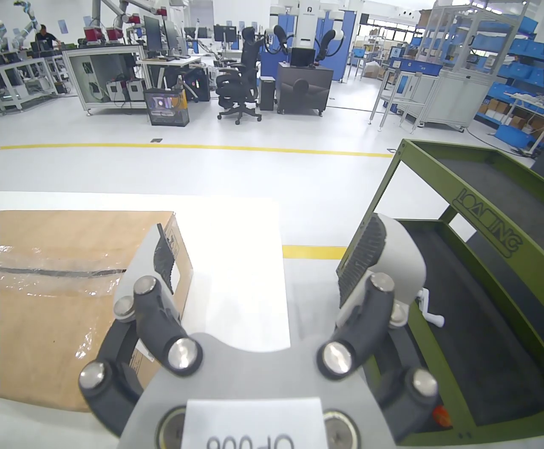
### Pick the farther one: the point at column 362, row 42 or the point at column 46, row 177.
That would be the point at column 362, row 42.

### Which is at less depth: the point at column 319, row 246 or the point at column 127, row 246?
The point at column 127, row 246.

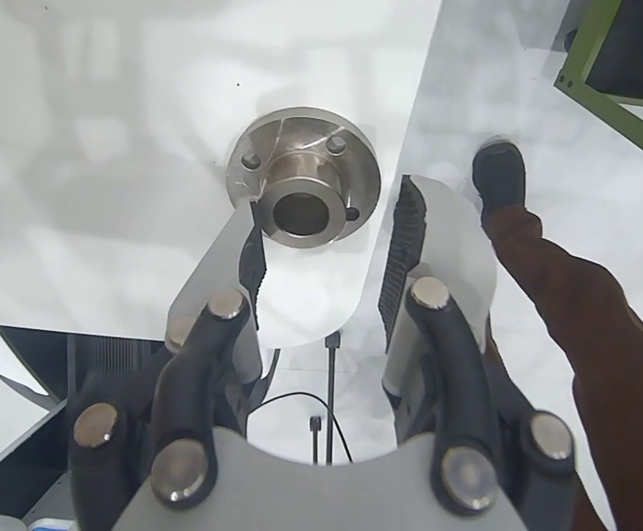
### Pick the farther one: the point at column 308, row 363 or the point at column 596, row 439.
That would be the point at column 308, row 363.

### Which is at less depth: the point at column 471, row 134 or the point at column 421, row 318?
The point at column 421, row 318.

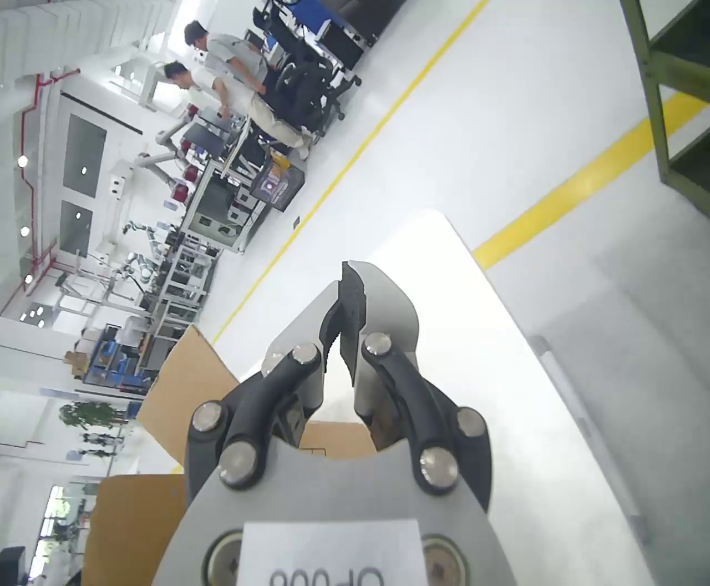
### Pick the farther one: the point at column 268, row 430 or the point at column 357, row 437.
That would be the point at column 357, row 437.

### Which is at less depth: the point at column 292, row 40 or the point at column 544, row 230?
The point at column 544, row 230.

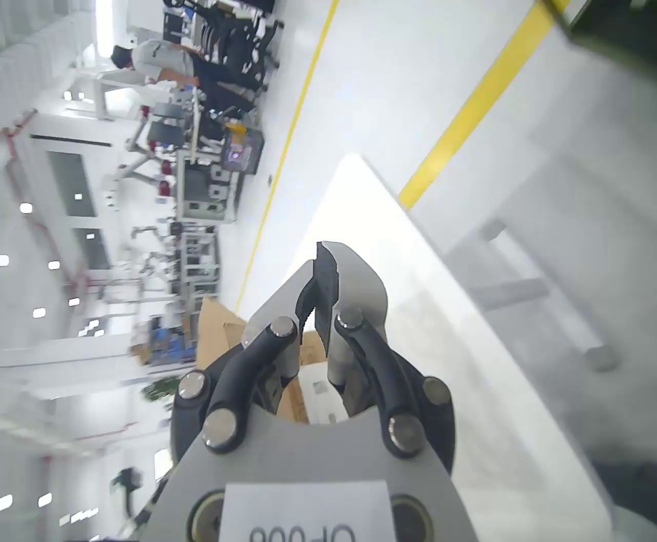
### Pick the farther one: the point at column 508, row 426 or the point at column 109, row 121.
That would be the point at column 109, row 121.

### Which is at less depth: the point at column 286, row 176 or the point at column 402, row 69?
The point at column 402, row 69.

